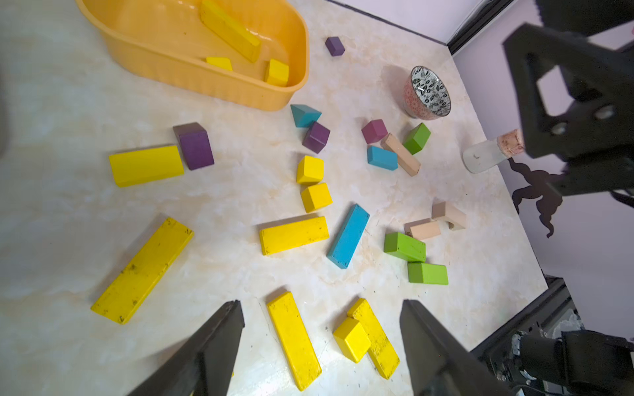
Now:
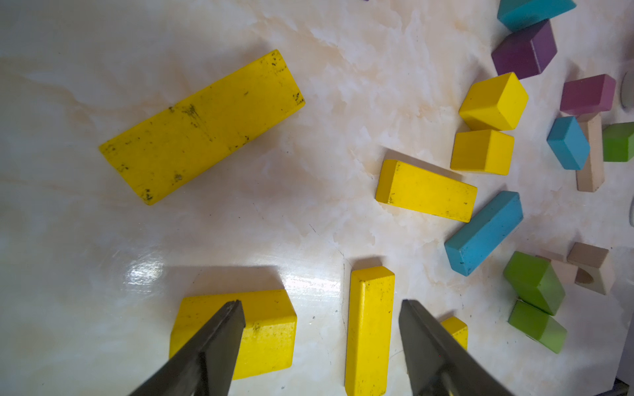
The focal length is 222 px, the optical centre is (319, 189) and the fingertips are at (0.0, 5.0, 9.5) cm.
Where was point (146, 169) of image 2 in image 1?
[117, 306]
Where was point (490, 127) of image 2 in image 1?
[313, 183]
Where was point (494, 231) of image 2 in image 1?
[352, 232]
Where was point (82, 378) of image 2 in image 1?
out of view
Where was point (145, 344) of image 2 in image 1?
out of view
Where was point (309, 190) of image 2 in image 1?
[217, 271]
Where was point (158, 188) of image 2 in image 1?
[125, 313]
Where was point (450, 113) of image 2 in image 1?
[291, 185]
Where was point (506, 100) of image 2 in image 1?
[307, 170]
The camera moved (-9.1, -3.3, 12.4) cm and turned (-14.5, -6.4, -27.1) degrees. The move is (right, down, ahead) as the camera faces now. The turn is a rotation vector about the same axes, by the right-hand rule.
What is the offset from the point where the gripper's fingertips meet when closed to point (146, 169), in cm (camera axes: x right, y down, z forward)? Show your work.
In image 1: (117, 306)
Lens distortion: small, but non-square pixels can throw off triangulation
Depth by eye ~ 9.7 cm
Right of the camera = (x - centre x) * depth / focal length = (146 - 319) * 9.7 / 222 = -7.6 cm
Down from the camera = (y - centre y) * depth / focal length = (169 - 189) * 9.7 / 222 = -0.9 cm
Offset = (right, down, depth) - fingertips = (-7.6, -0.9, 9.7) - (0.0, 5.0, 9.5) = (-7.6, -5.9, 0.2) cm
Would closing now pinch that exact spot? no
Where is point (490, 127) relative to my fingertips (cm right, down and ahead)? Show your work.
In image 1: (313, 183)
Lens distortion: small
With the camera's turn undone = (313, 183) rotated by (14.5, 6.4, 27.1) degrees = (354, 131)
Shift in x = 354 - 490 = -136 px
Pixels from centre = 354 - 319 = 35 px
Depth = (focal length * move right - pixels from centre * move ahead) / shift = (222 * (-9.1) - 35 * 12.4) / (-136) = (-2020.2 - 434) / (-136) = -2454.2 / (-136) = 18.0 cm
Right of the camera ~ 13.9 cm
Down from the camera ~ -4.7 cm
Offset = (right, down, depth) - fingertips = (13.9, -4.7, 18.0) - (0.0, 5.0, 9.5) = (13.9, -9.7, 8.5) cm
Would closing now pinch that exact spot? no
